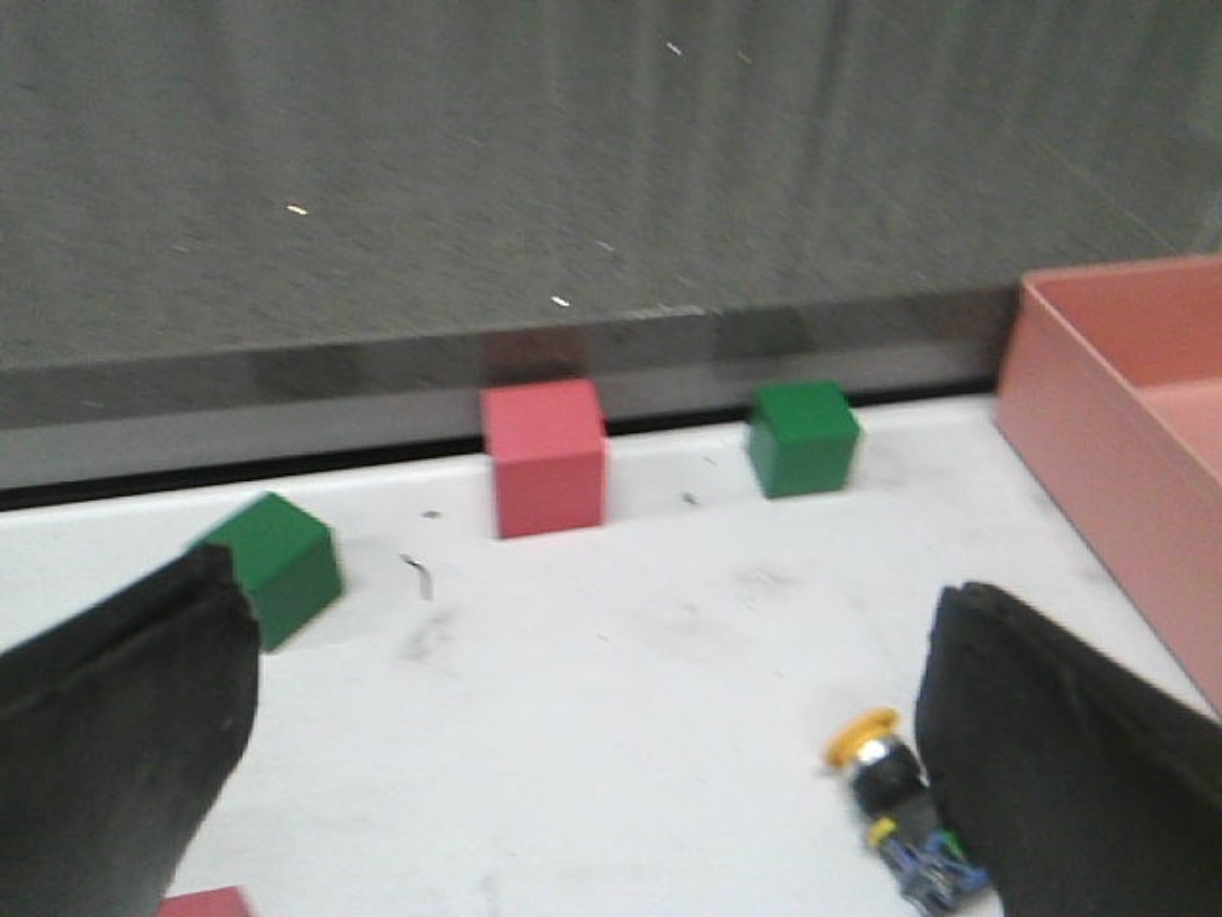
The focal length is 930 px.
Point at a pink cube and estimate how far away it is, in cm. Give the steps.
Pixel: (545, 430)
Opposite edges: (538, 384), (558, 530)
Span in the image = sqrt((558 - 538)**2 + (530 - 384)**2) = 147 px
Physical span ~ 8.0 cm
Distance = focal length * physical span / span in the image = 930 * 8.0 / 147 = 50.6 cm
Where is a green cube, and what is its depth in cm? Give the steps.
Pixel: (804, 425)
Opposite edges: (799, 382), (808, 491)
Span in the image = sqrt((808 - 799)**2 + (491 - 382)**2) = 109 px
Physical span ~ 6.2 cm
Distance = focal length * physical span / span in the image = 930 * 6.2 / 109 = 52.9 cm
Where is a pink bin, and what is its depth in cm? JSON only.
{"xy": [1110, 409], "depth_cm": 47.5}
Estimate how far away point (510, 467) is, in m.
0.474
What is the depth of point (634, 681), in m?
0.445
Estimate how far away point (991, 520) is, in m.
0.527
